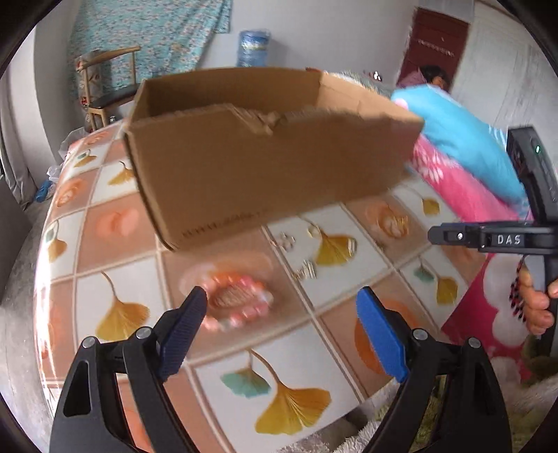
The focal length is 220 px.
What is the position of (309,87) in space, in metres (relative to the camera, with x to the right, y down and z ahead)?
(0.053, -0.260, 0.310)

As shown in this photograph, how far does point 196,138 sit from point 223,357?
0.133m

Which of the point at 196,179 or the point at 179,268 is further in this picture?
the point at 179,268

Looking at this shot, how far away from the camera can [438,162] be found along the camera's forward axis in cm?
33.4

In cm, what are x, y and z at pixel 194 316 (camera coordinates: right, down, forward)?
(-4.1, 3.9, 9.1)

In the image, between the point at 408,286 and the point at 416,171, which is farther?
the point at 416,171

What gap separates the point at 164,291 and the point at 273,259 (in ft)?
0.300

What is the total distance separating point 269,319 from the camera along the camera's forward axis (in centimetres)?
14.2

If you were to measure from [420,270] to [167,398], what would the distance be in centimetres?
23.0

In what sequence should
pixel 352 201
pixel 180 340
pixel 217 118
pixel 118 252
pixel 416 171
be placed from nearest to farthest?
pixel 180 340, pixel 217 118, pixel 118 252, pixel 352 201, pixel 416 171

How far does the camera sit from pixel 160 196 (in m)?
0.117

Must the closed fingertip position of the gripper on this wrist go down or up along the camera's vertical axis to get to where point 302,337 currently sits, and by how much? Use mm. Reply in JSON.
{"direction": "down", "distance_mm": 36}

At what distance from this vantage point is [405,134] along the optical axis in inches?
7.30

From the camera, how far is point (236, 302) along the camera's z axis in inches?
5.77

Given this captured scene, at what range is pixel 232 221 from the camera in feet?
0.555

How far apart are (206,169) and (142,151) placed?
0.041m

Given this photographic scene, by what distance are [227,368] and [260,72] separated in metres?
0.362

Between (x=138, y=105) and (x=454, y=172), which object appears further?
(x=454, y=172)

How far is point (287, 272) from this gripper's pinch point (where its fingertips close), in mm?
39

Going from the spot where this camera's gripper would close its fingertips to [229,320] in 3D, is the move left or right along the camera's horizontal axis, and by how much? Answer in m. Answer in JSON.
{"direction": "left", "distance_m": 0.034}

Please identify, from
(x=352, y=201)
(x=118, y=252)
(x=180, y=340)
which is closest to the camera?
(x=180, y=340)

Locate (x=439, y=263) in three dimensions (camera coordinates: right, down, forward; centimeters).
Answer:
(18.6, 3.3, 19.6)

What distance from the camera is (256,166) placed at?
0.137 meters

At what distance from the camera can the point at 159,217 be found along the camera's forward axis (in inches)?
5.08

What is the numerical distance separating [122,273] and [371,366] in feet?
0.687

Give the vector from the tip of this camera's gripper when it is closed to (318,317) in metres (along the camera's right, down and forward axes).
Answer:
(0.029, 0.026, 0.017)

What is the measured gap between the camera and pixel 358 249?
0.193 meters
